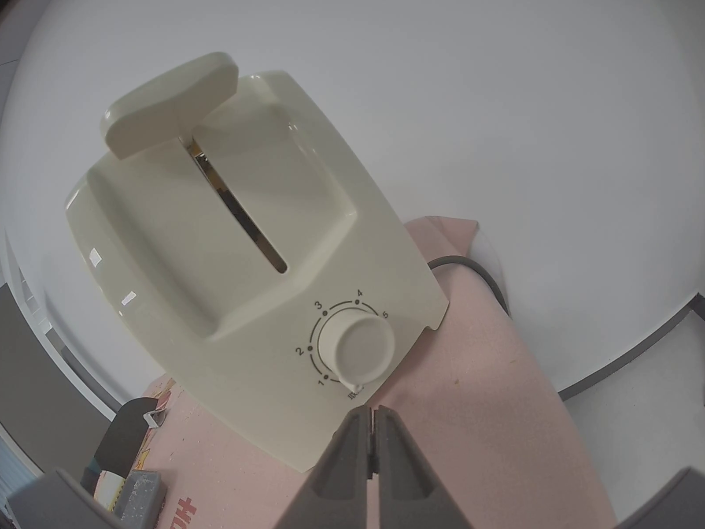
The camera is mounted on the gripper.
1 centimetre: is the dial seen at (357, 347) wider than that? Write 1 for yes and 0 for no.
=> 1
